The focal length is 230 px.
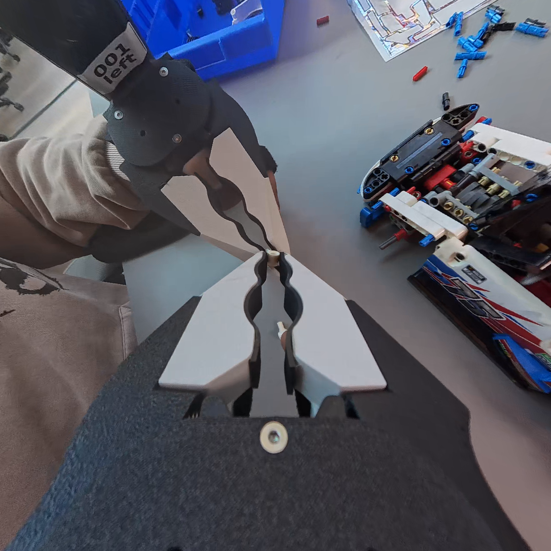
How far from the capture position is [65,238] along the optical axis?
0.313m

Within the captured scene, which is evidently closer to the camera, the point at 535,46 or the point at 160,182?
the point at 160,182

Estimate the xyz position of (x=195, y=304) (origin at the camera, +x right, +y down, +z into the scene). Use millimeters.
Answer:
(-32, 12, 92)

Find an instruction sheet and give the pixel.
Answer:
[402,27]

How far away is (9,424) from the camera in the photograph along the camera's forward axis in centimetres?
17.6

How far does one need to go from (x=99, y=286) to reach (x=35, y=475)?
0.674ft

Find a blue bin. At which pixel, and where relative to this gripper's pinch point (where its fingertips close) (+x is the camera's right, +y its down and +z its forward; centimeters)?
[208, 38], offset (-8.2, -27.8, 13.3)

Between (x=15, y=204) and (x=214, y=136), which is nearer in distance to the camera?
(x=214, y=136)

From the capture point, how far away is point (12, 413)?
18.1 centimetres

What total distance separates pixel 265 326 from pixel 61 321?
0.211 meters

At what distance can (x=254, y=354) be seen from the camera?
7.2cm

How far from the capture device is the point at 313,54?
0.293 m

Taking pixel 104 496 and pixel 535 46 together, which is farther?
pixel 535 46

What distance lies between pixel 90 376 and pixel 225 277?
8.78 inches

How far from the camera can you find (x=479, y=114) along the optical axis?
0.677ft

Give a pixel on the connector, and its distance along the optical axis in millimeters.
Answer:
[273,257], 144 millimeters

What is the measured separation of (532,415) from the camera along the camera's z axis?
0.485 ft

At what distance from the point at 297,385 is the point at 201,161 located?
168 mm

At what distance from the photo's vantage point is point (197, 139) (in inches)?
6.15

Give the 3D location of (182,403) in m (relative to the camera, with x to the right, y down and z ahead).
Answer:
(-0.024, 0.033, 0.059)
